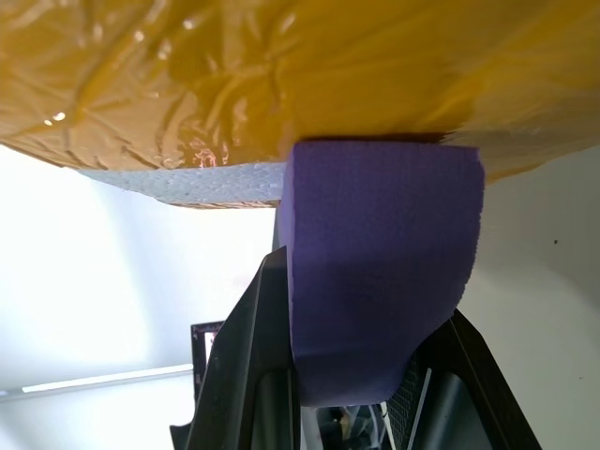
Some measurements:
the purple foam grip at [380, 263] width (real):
29 mm.
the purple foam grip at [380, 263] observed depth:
57 mm.
